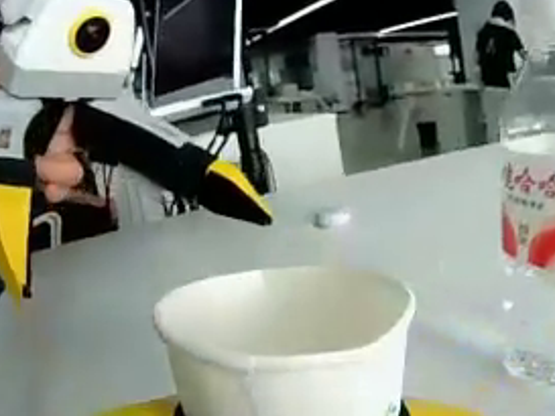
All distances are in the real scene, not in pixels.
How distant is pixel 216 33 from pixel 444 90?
13.313ft

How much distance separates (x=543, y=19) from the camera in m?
0.130

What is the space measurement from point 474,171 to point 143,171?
49.4cm

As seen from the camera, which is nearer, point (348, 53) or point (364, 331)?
point (364, 331)

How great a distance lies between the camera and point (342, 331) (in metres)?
0.123

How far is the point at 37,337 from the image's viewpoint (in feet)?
0.927

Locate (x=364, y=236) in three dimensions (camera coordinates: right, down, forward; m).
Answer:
(0.082, 0.027, 0.395)

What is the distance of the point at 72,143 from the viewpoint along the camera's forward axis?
0.250m

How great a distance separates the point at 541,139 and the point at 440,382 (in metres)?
0.122

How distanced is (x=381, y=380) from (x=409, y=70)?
541.7 cm

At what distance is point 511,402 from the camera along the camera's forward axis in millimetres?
158

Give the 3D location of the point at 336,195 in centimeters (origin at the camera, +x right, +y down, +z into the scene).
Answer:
(7.6, -1.6, 55.2)

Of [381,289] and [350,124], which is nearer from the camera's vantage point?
[381,289]

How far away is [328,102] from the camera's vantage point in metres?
5.202

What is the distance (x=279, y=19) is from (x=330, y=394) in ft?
17.742

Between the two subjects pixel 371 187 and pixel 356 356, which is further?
pixel 371 187

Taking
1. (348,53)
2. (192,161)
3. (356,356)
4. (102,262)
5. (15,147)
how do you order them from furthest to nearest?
1. (348,53)
2. (102,262)
3. (192,161)
4. (15,147)
5. (356,356)

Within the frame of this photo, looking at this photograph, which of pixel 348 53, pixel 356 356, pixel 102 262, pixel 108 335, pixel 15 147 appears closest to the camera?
pixel 356 356

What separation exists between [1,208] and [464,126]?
14.024 feet

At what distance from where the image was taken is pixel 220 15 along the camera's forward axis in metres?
0.514

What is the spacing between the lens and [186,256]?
0.413 meters

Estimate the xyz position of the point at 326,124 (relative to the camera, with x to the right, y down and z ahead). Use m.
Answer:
(0.234, -0.401, 2.027)

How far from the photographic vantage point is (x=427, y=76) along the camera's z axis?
191.90 inches
